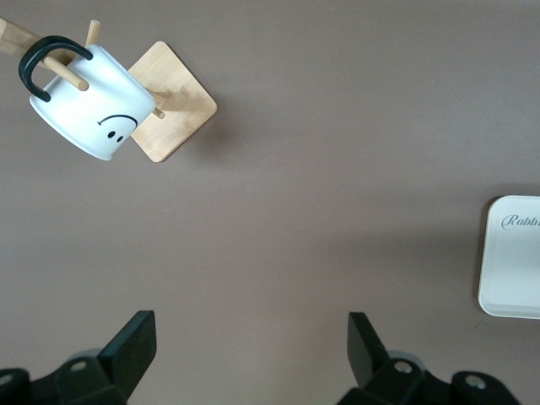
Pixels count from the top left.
Q1. Left of the end effector or right of it, where's the cup near <96, 118>?
A1. left

Q2. how much further does the gripper need to advance to be level with the cup near <96, 118>
In cm, please.
A2. 17.0 centimeters

Q3. Gripper vs the cup near <96, 118> in the camera picture: move up or move down to point straight at it?
A3. up

